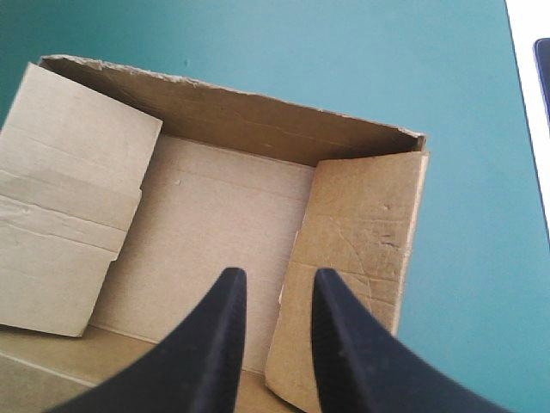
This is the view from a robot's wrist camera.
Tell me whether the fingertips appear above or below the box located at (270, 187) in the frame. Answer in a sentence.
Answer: In the frame, the fingertips are below the box located at (270, 187).
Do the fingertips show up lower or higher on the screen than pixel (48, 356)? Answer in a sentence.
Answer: In the shot, the fingertips appear higher than pixel (48, 356).
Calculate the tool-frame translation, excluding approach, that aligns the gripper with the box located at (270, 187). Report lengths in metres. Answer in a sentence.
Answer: The alignment correction needed for the box located at (270, 187) in the gripper's frame is 0.006 m to the left and 0.063 m down.
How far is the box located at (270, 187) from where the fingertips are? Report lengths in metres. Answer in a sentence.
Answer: Measured at the fingertips, my distance to the box located at (270, 187) is 0.263 m.
